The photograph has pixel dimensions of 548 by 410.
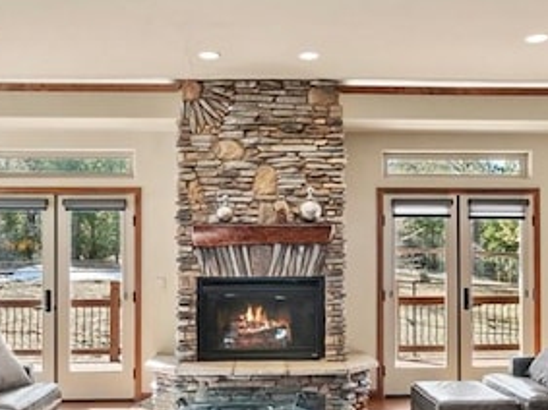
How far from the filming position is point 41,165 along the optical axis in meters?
6.42

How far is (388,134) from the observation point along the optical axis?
6521mm

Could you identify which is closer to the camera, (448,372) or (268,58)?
(268,58)

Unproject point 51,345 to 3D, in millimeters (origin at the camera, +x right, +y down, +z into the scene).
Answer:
(-2226, 1413, 6129)

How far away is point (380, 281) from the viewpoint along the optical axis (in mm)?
6356

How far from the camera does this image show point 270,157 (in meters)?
5.72

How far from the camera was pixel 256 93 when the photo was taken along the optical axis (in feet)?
19.0

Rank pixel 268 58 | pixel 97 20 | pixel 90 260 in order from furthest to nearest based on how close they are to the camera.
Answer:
1. pixel 90 260
2. pixel 268 58
3. pixel 97 20

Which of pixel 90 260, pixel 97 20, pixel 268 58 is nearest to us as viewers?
pixel 97 20

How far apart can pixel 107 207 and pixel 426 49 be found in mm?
3370

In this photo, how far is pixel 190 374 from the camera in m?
5.26

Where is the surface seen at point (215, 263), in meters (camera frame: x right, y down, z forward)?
(-0.53, 0.55, 5.64)

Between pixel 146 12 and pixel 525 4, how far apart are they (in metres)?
2.40

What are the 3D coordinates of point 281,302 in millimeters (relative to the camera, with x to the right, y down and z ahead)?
(72, 918, 5718)

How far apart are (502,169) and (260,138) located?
2686mm

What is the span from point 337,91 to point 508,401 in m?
3.10

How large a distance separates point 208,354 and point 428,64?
3.15 metres

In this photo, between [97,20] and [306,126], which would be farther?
[306,126]

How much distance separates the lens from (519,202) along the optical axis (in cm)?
655

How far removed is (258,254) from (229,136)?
1092 millimetres

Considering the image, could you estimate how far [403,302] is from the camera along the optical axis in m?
6.42

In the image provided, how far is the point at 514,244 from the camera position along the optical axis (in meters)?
6.55
